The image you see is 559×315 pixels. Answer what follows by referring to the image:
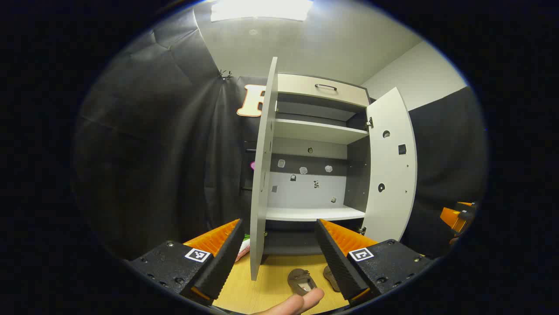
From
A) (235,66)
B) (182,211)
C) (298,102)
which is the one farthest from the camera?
(235,66)

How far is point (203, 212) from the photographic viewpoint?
27.58 inches

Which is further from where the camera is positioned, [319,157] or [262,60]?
[262,60]

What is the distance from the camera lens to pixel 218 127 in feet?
2.817

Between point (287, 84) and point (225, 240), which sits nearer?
point (225, 240)

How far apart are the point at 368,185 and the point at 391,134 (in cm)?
28.5

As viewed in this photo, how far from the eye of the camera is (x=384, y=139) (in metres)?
0.447

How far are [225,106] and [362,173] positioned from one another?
1.005 m

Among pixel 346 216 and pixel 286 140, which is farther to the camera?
pixel 286 140

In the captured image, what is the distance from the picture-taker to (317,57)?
4.955ft

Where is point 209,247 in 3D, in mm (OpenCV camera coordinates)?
(-56, 81, 80)

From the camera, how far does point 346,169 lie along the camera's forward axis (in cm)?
81.1

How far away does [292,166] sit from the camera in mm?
811

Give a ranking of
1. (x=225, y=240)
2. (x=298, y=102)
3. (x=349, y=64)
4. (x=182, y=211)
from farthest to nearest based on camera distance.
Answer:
(x=349, y=64)
(x=298, y=102)
(x=182, y=211)
(x=225, y=240)

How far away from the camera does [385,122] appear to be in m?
0.427

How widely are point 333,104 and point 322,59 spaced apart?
5.616ft

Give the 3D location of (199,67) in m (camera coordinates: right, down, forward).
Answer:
(-0.451, -0.586, 0.521)

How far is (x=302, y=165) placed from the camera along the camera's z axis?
81.3 centimetres

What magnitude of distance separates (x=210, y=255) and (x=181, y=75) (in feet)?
2.430

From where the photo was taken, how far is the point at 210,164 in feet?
2.611

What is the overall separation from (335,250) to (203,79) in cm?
95.0

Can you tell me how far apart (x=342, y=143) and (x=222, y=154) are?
772mm

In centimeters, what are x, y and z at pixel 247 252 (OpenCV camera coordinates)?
(-16.6, 55.6, 56.7)
